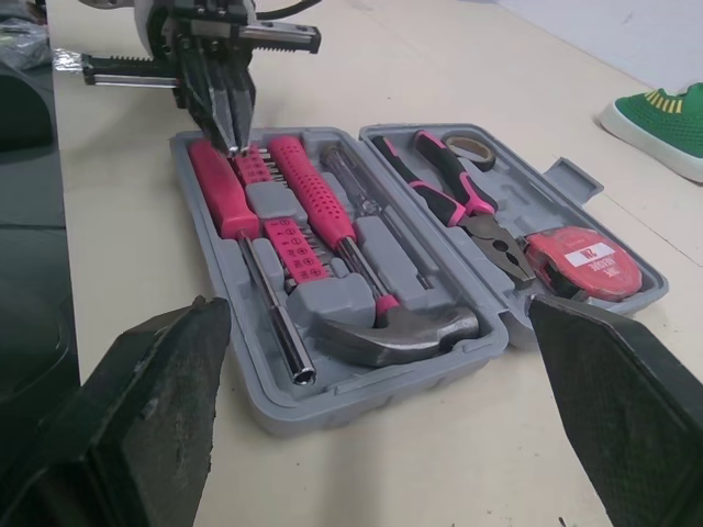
### Work out whether the surface at (132, 246) or the surface at (476, 437) is the more distant one. Tell me briefly.
That's the surface at (132, 246).

### The surface at (364, 405) vs the surface at (121, 280), which is nearer the lens? Tell me briefly.
That's the surface at (364, 405).

### How far would I have to move to get from the surface at (476, 437) to the surface at (121, 280) in a straight line? Tell me briefly.
The distance is about 17.0 cm.

### Quick sanity check: the surface at (294, 315) more than 30 cm out from the camera?
no

